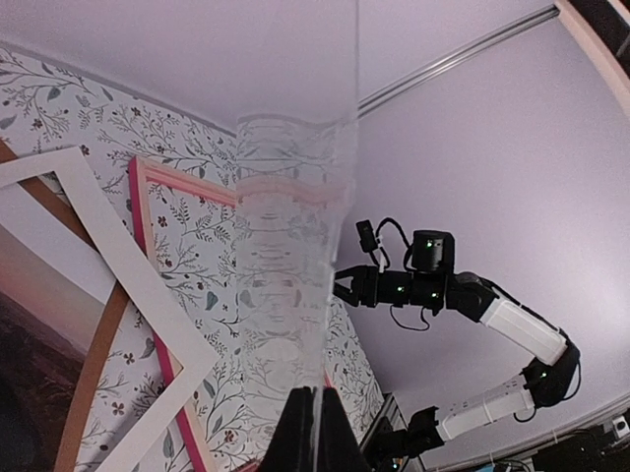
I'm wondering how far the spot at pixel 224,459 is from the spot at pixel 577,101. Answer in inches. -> About 40.7 inches apart.
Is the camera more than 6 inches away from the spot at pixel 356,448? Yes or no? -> no
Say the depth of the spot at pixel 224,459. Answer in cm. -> I'd say 31.5 centimetres.
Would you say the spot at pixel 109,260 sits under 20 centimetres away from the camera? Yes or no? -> no
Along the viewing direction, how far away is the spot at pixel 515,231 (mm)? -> I'd say 706 millimetres.
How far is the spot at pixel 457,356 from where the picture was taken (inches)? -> It's about 29.5 inches away.
